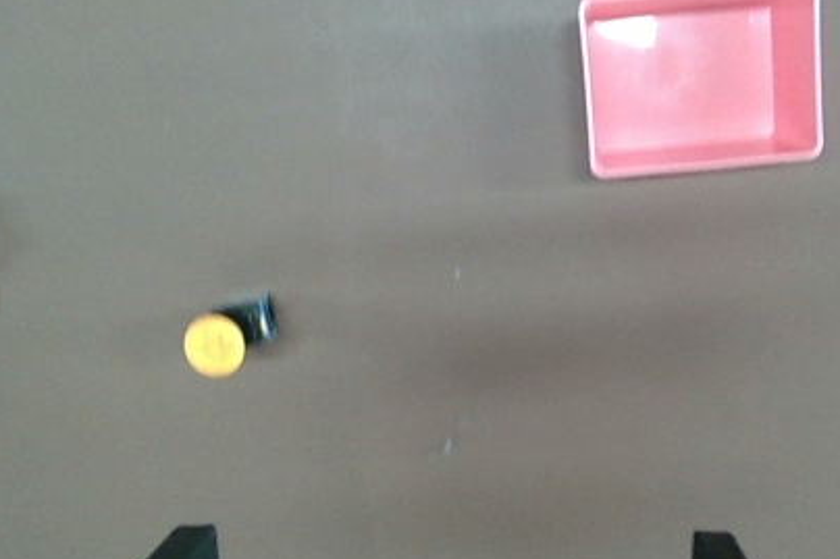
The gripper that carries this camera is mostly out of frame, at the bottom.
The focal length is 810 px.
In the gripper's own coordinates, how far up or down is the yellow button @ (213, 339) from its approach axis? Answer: 0.032 m down
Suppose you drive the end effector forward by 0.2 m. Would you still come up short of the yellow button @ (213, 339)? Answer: yes
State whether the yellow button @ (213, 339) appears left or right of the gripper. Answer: left
